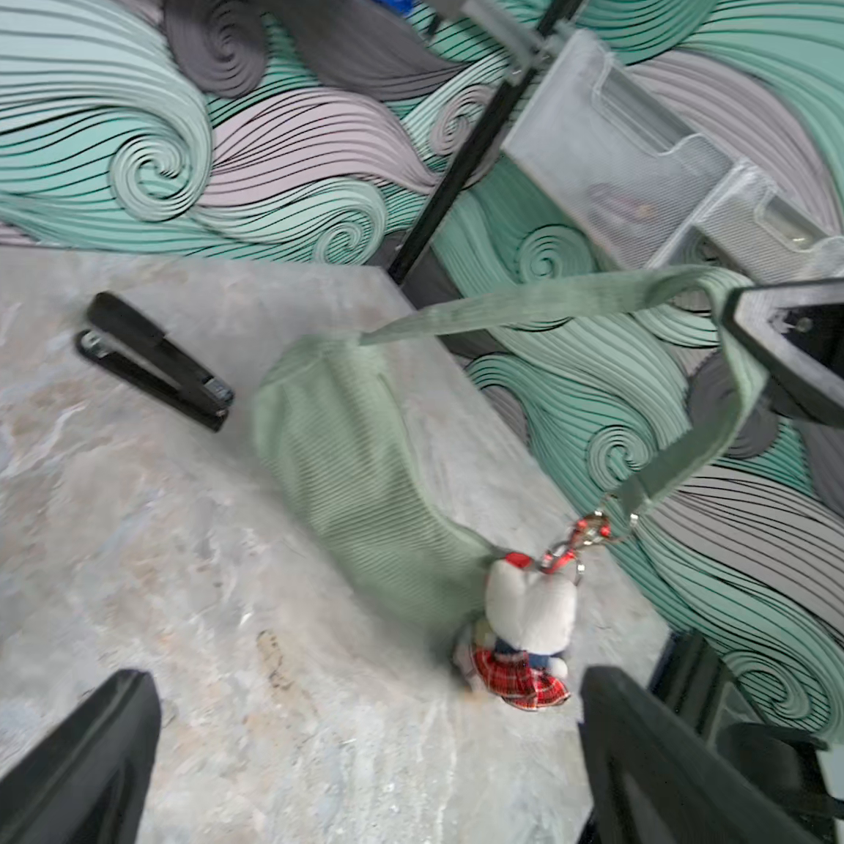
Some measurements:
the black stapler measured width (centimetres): 5.6
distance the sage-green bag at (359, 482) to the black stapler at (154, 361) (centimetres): 21.9
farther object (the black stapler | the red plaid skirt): black stapler
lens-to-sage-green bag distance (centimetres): 41.2
